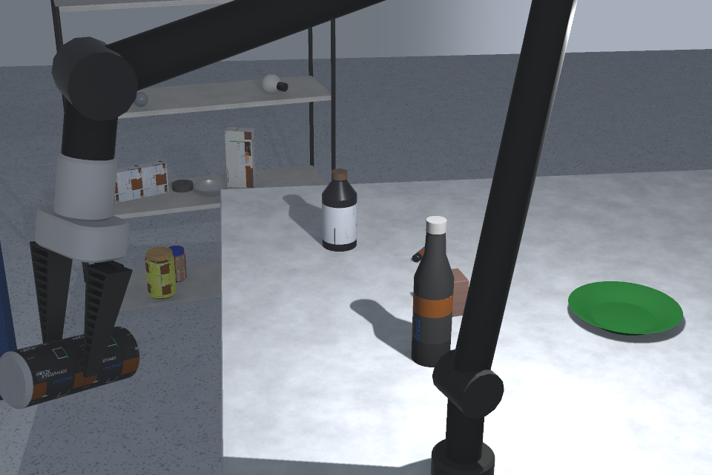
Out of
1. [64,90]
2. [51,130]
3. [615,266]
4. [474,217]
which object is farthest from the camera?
[51,130]

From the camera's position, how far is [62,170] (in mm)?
868

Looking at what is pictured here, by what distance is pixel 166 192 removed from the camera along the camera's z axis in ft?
9.961

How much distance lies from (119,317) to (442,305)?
175.3 centimetres

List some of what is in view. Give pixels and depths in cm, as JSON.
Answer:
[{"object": "bottle", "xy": [432, 297], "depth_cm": 143.5}, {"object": "plate", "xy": [625, 307], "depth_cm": 165.4}]

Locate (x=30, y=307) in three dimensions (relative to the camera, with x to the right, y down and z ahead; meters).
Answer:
(-1.008, 0.217, 3.023)

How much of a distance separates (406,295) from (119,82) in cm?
92.9

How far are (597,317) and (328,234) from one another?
20.76 inches

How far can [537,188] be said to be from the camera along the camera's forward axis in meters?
2.175

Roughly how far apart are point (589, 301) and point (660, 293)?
4.80 inches

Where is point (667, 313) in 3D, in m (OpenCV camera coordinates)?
(0.517, 0.126, 1.617)

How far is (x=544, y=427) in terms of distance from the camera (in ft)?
4.407

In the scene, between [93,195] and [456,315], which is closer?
[93,195]

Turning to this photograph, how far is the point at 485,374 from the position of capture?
3.777 ft

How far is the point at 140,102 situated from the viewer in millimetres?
2800

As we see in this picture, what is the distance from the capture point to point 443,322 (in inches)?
57.30

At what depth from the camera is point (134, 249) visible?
3422 mm

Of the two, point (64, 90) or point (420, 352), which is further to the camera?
point (420, 352)
